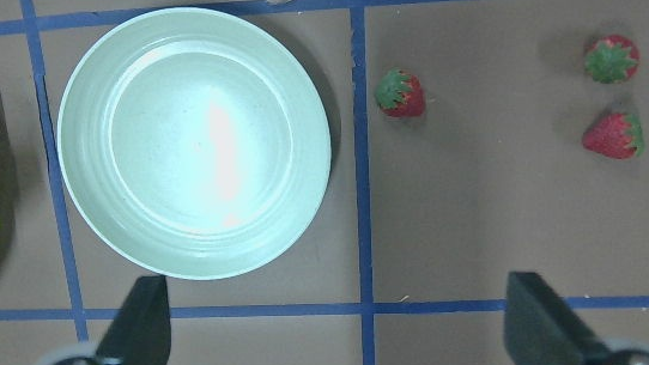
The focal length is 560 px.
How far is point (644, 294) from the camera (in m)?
0.42
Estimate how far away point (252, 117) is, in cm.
40.7
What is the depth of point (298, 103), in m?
0.39
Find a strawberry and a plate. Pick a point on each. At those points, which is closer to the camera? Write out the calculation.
Strawberry: at (614, 137), depth ~ 36.9 cm
Plate: at (194, 146), depth ~ 41.6 cm
Compare the depths: 36.9 < 41.6
Closer: strawberry
